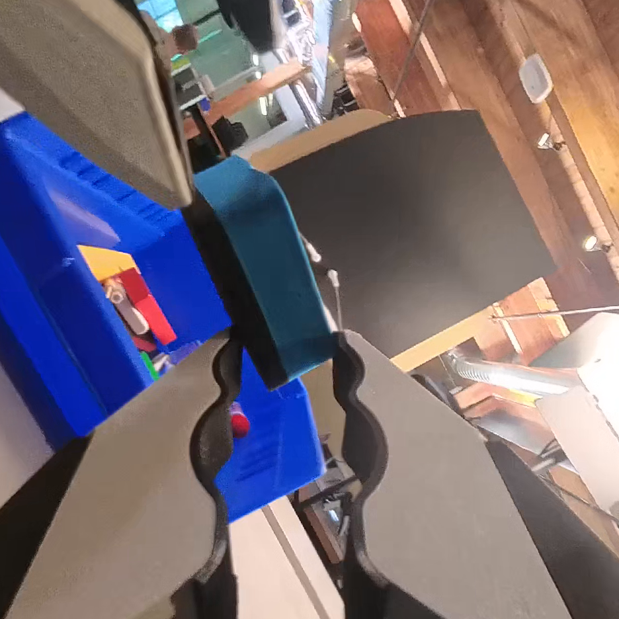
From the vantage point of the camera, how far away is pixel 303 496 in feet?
6.05

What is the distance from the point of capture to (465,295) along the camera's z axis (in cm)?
73.4

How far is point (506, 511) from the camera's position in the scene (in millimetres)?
78

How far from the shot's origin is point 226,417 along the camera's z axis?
0.10 meters
